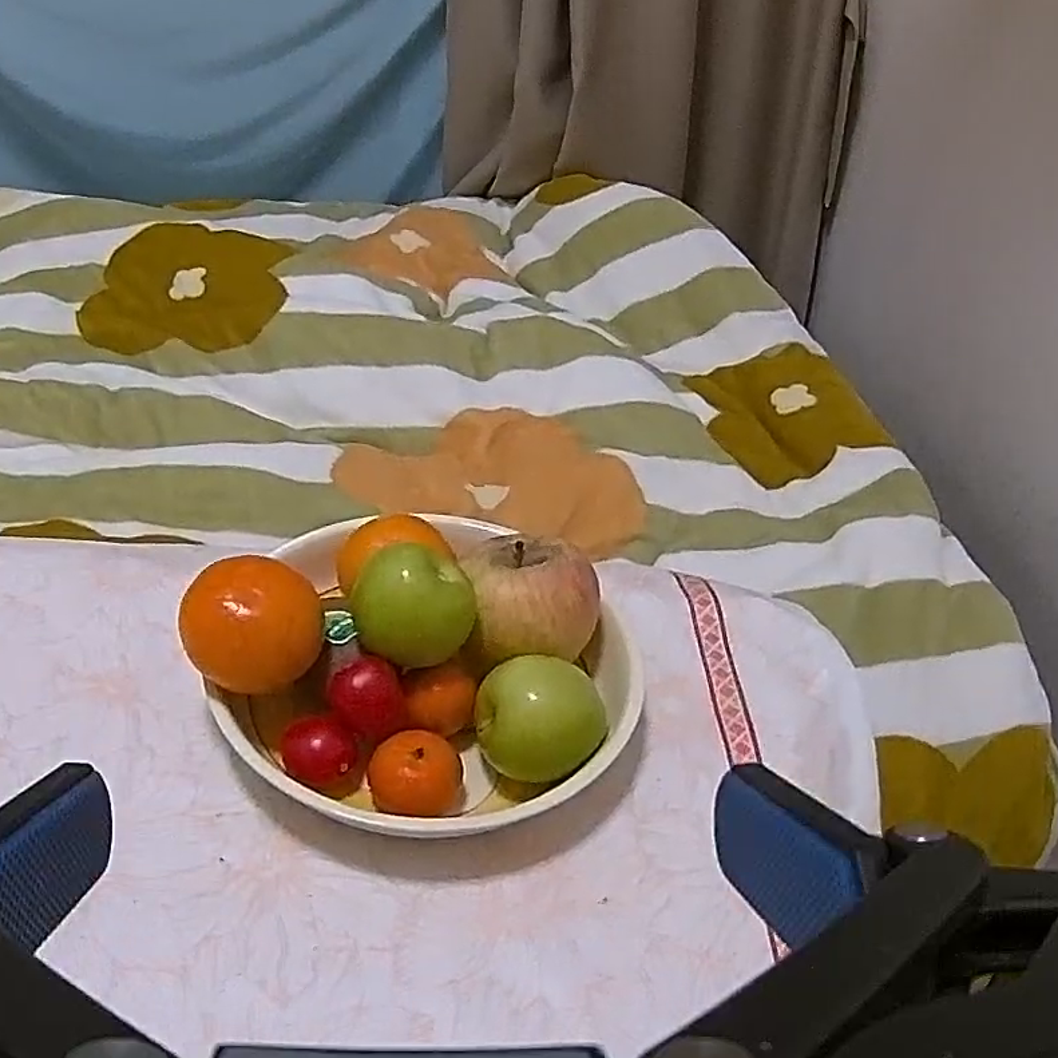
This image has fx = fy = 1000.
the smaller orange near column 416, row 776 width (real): 3.8 cm.
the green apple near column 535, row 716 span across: 5.4 cm.
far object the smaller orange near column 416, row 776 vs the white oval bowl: The white oval bowl.
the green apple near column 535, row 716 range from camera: 40.4 cm.
